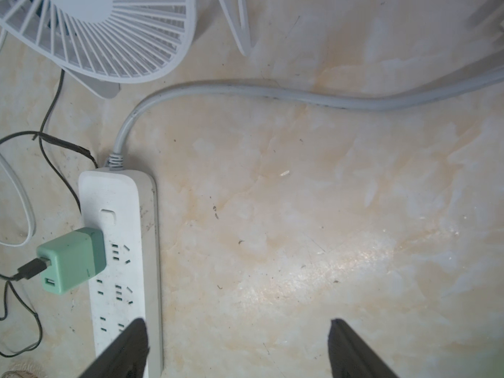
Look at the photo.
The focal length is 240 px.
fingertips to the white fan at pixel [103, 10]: 8 cm to the left / 11 cm up / 9 cm forward
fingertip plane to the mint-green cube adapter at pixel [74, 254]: 10 cm
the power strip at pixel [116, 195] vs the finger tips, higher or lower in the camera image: Higher
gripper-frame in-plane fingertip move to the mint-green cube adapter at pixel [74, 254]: 14 cm to the left / 6 cm down
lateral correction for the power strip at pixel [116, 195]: Left
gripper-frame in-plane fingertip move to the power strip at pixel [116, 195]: 11 cm to the left / 2 cm down
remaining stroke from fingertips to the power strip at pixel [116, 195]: 13 cm
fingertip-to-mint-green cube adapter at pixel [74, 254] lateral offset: 14 cm to the left
